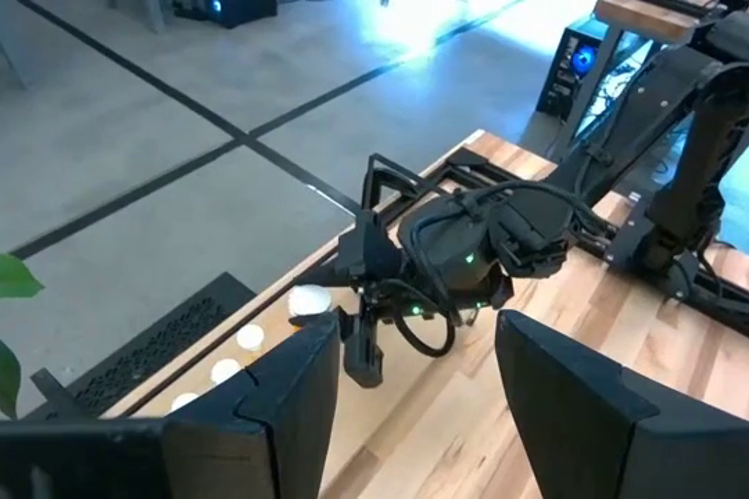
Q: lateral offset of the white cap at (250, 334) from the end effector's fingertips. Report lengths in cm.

left: 14.0

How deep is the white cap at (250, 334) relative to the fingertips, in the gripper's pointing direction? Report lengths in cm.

30.7

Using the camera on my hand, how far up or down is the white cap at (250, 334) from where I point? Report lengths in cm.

down: 17.9

